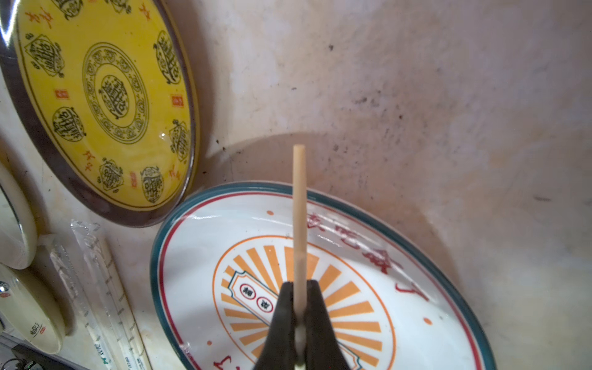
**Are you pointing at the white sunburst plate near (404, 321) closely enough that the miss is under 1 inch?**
Nope.

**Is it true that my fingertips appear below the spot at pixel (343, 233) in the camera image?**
Yep.

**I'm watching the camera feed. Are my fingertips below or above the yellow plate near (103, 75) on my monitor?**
The fingertips appear below the yellow plate near (103, 75) in the picture.

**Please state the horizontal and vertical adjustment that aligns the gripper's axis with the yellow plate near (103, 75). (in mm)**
It's 124 millimetres to the left and 86 millimetres up in the gripper's frame.

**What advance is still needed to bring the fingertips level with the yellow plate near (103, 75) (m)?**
About 0.081 metres along the axis.

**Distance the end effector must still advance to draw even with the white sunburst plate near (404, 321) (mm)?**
About 5 millimetres, forward only.

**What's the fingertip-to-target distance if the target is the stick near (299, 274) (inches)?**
Something like 0.9 inches.

